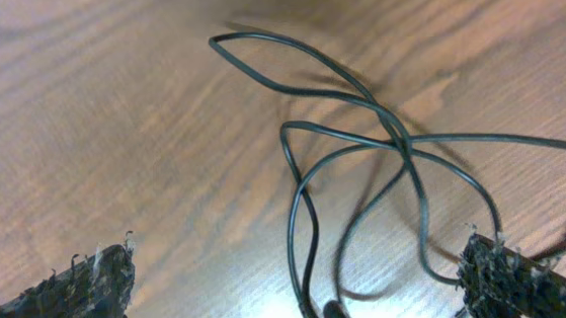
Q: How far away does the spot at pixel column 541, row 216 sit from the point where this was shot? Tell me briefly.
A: It's about 0.245 m away.
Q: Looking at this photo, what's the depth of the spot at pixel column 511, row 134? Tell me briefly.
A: Depth: 0.245 m.
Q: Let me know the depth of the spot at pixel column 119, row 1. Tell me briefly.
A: It's roughly 0.272 m from the lens.
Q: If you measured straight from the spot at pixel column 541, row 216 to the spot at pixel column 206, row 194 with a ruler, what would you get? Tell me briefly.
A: 0.261 m or so.
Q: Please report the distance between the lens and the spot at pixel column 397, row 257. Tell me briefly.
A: Maybe 0.257 m.
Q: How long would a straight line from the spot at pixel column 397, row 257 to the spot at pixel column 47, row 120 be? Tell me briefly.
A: Looks like 0.315 m.
